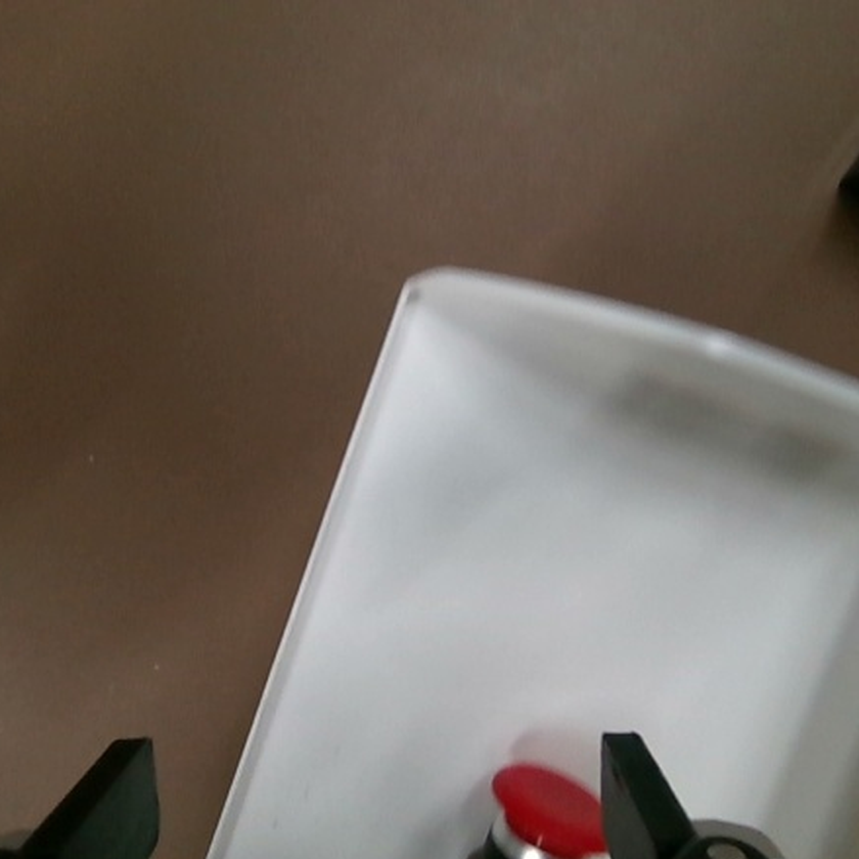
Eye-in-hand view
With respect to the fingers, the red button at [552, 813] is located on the right.
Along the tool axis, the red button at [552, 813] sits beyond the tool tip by 4cm.
